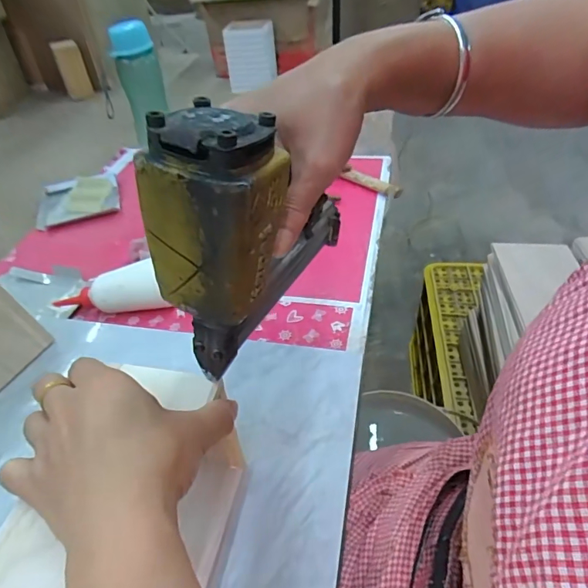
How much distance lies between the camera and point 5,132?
1.072 meters

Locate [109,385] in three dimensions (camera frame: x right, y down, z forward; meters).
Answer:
(-0.105, 0.052, 0.254)

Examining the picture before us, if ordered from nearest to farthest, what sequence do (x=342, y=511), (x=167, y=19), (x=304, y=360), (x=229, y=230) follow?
(x=229, y=230) < (x=342, y=511) < (x=304, y=360) < (x=167, y=19)

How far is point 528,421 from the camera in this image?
18.3 cm

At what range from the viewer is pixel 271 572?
1.079ft

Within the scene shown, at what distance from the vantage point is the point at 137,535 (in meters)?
0.177

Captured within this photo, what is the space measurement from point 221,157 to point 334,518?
0.972ft

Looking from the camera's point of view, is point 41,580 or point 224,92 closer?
point 41,580

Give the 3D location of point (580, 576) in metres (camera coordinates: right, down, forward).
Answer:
(0.088, 0.087, 0.136)

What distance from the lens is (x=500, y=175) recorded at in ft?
6.548

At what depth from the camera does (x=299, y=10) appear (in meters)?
1.135

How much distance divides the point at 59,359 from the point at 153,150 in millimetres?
379

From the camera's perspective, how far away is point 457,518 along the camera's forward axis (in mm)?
308

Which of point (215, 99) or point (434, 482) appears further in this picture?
point (215, 99)

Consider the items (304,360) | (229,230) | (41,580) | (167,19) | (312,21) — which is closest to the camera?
(229,230)

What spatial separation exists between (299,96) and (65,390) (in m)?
0.222

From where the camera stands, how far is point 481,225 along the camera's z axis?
5.974ft

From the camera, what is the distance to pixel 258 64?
118.1 cm

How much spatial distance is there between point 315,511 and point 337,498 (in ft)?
0.068

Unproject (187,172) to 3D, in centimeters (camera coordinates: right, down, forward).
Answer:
(-4.6, -5.2, 19.1)

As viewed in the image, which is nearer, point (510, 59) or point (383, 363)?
point (510, 59)

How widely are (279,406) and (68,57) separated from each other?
1192mm

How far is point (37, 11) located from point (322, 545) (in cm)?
143.5
